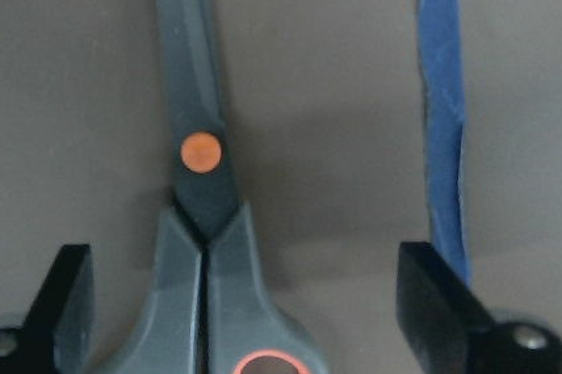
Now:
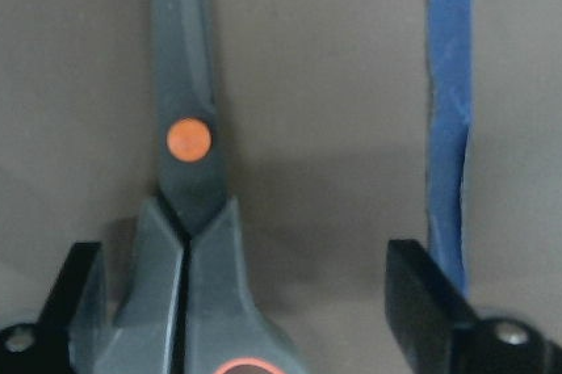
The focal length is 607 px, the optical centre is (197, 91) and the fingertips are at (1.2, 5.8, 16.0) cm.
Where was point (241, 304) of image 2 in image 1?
[258, 301]
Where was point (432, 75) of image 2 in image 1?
[425, 79]
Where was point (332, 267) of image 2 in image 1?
[341, 259]
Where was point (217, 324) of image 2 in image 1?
[236, 320]
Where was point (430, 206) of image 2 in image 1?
[430, 200]
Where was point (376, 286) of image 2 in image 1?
[384, 276]
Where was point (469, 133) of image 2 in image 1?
[463, 131]
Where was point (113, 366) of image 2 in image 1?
[142, 363]
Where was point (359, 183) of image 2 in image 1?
[362, 181]
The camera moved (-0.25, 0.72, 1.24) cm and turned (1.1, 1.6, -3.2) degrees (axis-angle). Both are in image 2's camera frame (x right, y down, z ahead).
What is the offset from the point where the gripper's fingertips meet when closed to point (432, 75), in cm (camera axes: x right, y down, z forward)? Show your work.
In image 1: (425, 79)
Lens distortion: small
Without the rotation = (425, 79) rotated by (-1.1, -1.6, 3.2) degrees = (406, 103)
Shift in y = 103 - 75 = 28 px
Pixels from centre = 103 - 91 = 12 px
Depth = (focal length * move down - pixels from centre * move ahead) / shift = (607 * 0.72 - 12 * 1.24) / 28 = (437.04 - 14.88) / 28 = 422.16 / 28 = 15.1 cm
Right of the camera = (x - centre x) * depth / focal length = (432 - 197) * 15.1 / 607 = 5.8 cm
Down from the camera = (y - centre y) * depth / focal length = (75 - 91) * 15.1 / 607 = -0.4 cm
From the fingertips = (right, down, depth) - fingertips = (5.8, -0.4, 15.1) - (1.2, 5.8, 16.0) = (4.6, -6.2, -0.9) cm
If I closed now, would that point be between the fingertips? no
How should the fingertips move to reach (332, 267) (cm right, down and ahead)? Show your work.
In image 1: (341, 259)
Lens distortion: small
Without the rotation = (341, 259) rotated by (-1.1, -1.6, 3.2) degrees = (314, 278)
Shift in x = 314 - 332 = -18 px
Pixels from centre = 314 - 197 = 117 px
Depth = (focal length * move right - pixels from centre * move ahead) / shift = (607 * (-0.25) - 117 * 1.24) / (-18) = (-151.75 - 145.08) / (-18) = -296.83 / (-18) = 16.5 cm
Right of the camera = (x - centre x) * depth / focal length = (332 - 197) * 16.5 / 607 = 3.7 cm
Down from the camera = (y - centre y) * depth / focal length = (267 - 91) * 16.5 / 607 = 4.8 cm
From the fingertips = (right, down, depth) - fingertips = (3.7, 4.8, 16.5) - (1.2, 5.8, 16.0) = (2.5, -1.0, 0.5) cm
If I closed now, would that point be between the fingertips? maybe
